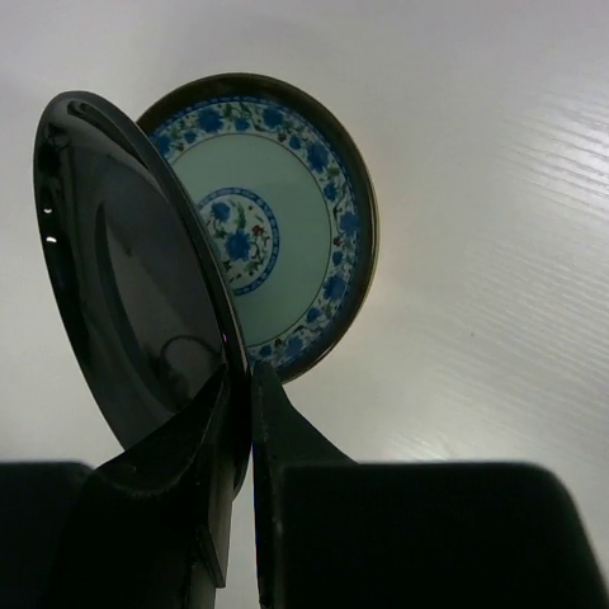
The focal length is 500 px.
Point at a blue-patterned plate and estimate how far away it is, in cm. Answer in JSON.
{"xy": [287, 229], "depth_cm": 23.5}
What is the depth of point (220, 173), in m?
0.247
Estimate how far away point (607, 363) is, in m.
0.208
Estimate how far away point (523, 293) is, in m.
0.218
